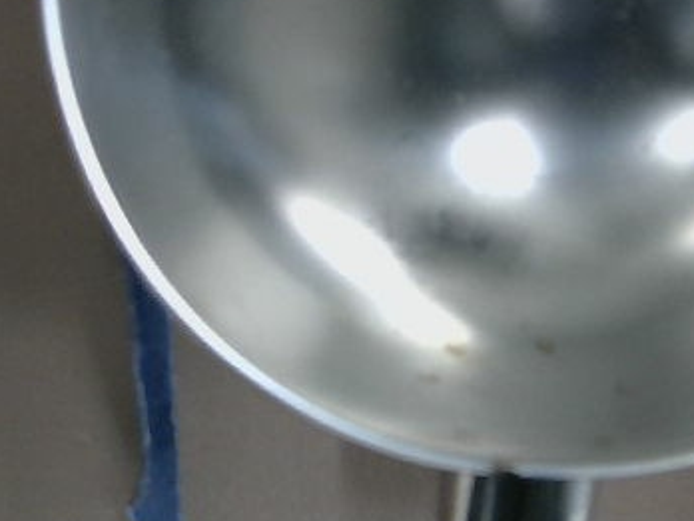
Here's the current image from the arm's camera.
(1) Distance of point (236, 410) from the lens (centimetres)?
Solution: 16
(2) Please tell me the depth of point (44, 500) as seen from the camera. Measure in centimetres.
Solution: 17
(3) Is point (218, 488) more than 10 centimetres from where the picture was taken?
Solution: yes
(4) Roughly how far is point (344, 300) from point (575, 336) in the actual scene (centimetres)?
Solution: 3
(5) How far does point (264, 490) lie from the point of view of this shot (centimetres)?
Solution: 17
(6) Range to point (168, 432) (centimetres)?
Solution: 16
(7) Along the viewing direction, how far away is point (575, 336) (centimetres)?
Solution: 12
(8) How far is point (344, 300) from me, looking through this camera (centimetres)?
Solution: 12
